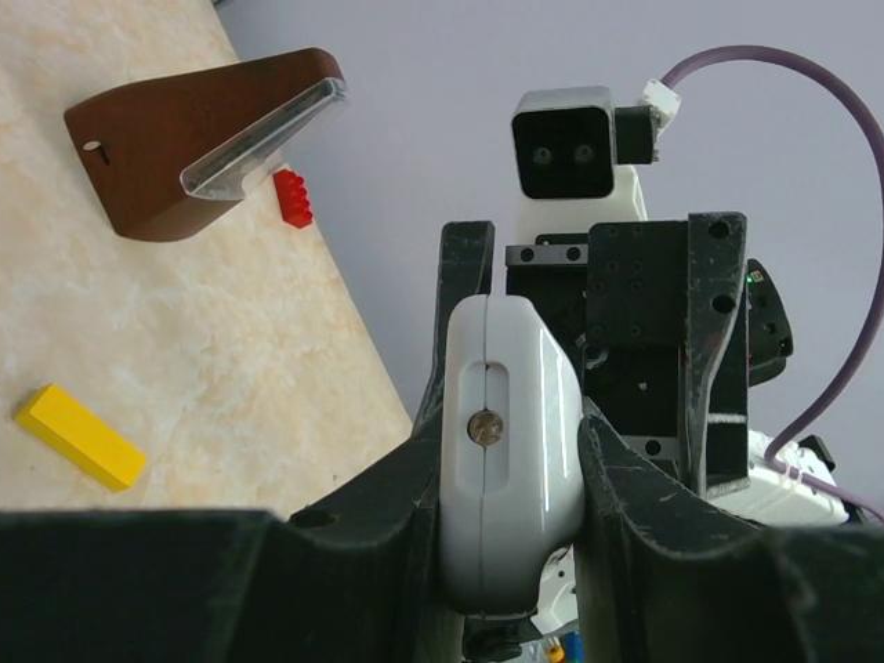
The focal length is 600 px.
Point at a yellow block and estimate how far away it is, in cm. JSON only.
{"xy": [51, 415], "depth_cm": 34.5}
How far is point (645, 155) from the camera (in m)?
0.259
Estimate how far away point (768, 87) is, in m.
0.724
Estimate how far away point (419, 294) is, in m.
0.830
